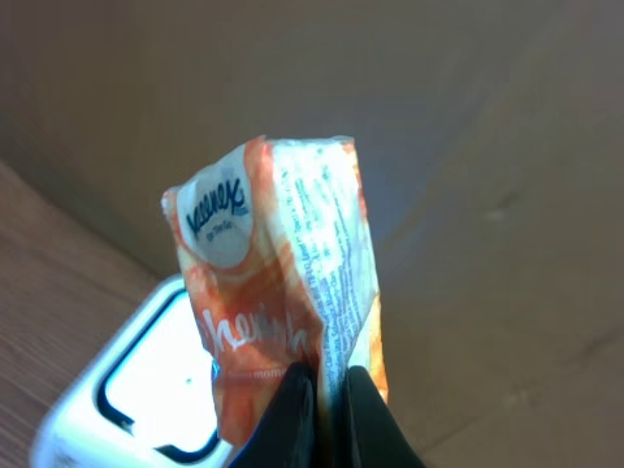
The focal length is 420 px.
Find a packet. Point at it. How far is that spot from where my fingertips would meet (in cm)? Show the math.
Where the fingertips would meet: at (338, 387), depth ≈ 9.5 cm
Packet: at (267, 213), depth ≈ 8.7 cm
Forward = object depth - fingertip depth = 8.7 - 9.5 = -0.8 cm
Right of the fingertips ≈ -1.5 cm
Down from the fingertips ≈ -3.9 cm
Straight-line distance = √(forward² + right² + down²) = √((-0.8)² + (-1.5)² + (-3.9)²) = 4.3 cm
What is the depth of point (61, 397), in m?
0.271
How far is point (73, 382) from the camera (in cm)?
28.0
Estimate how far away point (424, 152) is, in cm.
22.6
